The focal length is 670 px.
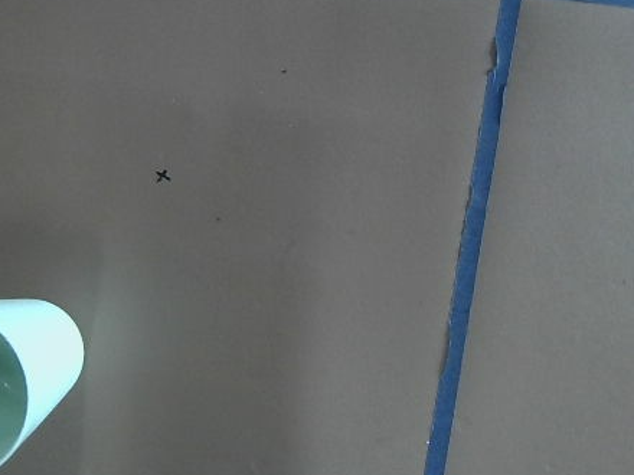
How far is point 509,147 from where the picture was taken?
1.124ft

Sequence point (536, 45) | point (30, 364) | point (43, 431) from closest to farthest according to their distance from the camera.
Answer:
point (30, 364)
point (536, 45)
point (43, 431)

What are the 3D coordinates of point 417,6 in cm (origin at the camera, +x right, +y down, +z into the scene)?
(5.2, -11.9, 34.1)

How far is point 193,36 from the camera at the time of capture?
13.70 inches

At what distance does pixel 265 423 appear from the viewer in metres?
0.356

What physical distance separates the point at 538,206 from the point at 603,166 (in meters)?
0.038

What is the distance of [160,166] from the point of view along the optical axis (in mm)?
352

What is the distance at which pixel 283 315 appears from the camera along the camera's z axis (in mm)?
353

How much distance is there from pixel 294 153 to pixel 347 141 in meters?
0.029

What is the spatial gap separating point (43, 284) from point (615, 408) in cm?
30.7

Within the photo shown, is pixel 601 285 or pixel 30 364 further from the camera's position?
pixel 601 285

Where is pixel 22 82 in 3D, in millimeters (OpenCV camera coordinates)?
(-159, -84, 354)

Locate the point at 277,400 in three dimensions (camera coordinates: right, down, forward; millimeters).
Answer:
(-21, 87, 355)

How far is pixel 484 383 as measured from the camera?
349mm

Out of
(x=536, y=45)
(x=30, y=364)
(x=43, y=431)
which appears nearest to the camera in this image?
(x=30, y=364)

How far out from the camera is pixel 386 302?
0.350 metres

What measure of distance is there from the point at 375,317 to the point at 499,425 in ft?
0.277

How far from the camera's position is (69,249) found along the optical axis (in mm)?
357

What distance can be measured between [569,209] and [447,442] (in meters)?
0.136

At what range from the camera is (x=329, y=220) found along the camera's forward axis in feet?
1.146

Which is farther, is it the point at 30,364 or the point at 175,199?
the point at 175,199

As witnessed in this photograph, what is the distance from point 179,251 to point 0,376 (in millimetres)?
117

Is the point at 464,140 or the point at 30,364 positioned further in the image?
the point at 464,140
